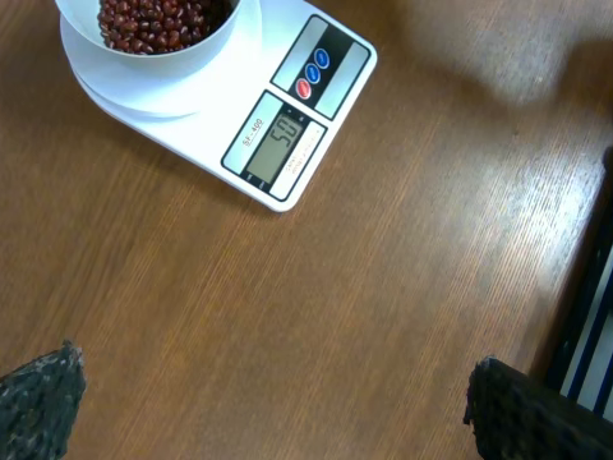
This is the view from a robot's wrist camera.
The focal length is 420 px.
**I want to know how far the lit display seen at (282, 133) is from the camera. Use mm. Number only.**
308

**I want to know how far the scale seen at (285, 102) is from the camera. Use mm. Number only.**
310

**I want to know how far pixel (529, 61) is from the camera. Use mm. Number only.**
360

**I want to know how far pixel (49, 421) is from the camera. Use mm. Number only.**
79

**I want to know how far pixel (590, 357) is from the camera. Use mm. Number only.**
308

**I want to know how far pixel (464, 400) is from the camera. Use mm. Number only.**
312

